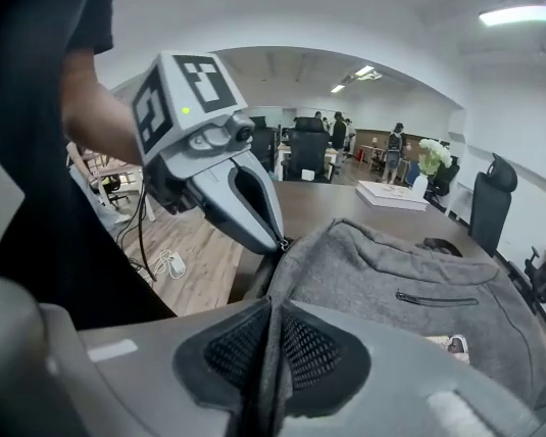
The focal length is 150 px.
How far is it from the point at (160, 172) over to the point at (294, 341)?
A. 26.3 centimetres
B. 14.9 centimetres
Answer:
B
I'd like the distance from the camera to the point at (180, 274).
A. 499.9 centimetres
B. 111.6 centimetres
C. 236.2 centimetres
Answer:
B
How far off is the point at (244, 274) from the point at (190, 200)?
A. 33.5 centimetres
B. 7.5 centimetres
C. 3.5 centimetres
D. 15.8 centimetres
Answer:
D
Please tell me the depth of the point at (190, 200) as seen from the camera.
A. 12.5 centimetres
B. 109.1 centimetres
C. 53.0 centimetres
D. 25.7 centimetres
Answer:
A
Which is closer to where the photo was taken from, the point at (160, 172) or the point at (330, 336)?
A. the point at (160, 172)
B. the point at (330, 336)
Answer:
B
